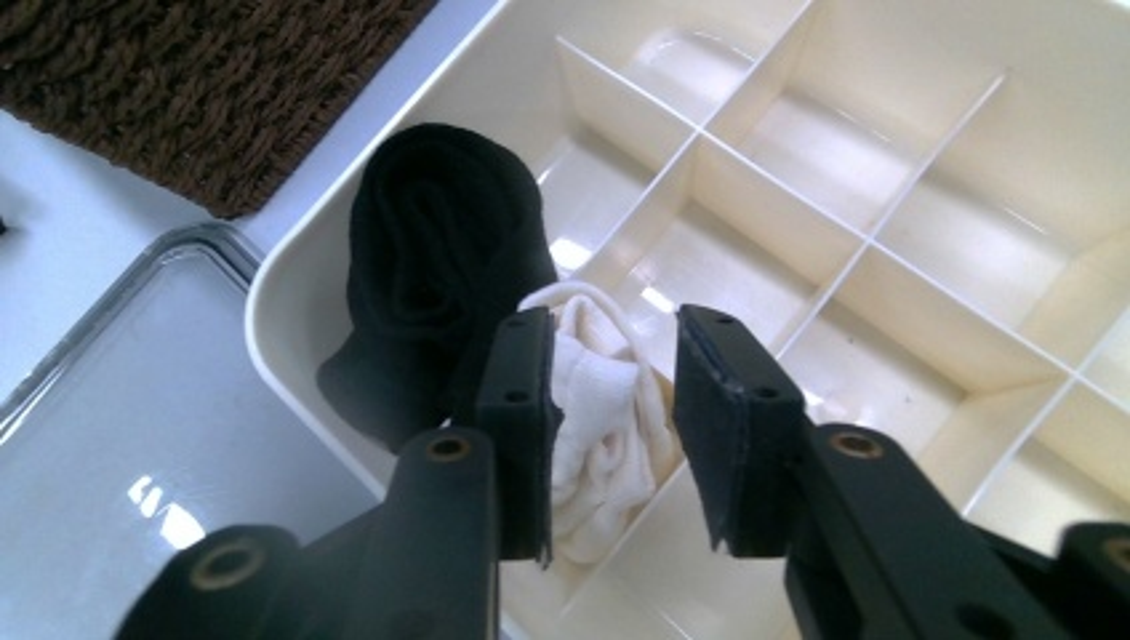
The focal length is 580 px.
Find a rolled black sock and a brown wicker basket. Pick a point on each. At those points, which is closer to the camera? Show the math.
Rolled black sock: at (441, 268), depth: about 15.3 cm
Brown wicker basket: at (201, 81), depth: about 19.8 cm
Depths: 15.3 < 19.8
Answer: rolled black sock
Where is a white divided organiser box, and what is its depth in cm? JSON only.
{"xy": [931, 241], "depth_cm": 19.8}
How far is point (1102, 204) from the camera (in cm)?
17.3
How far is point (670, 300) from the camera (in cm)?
20.9
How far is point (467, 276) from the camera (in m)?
0.154
